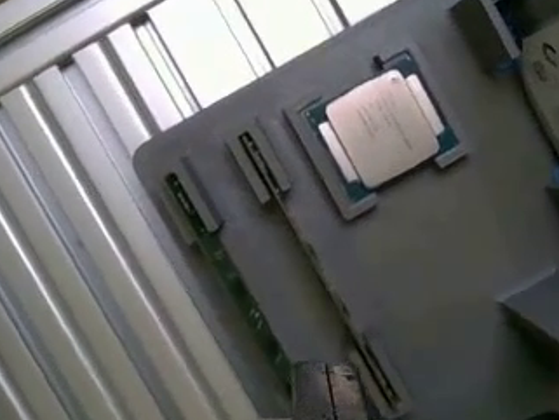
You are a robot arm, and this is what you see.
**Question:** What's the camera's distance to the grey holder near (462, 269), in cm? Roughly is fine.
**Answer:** 32

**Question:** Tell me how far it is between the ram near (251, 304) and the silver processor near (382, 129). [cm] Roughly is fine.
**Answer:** 10

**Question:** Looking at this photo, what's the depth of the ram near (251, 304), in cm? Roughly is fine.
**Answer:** 31

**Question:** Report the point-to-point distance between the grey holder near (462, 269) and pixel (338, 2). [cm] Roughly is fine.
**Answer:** 14

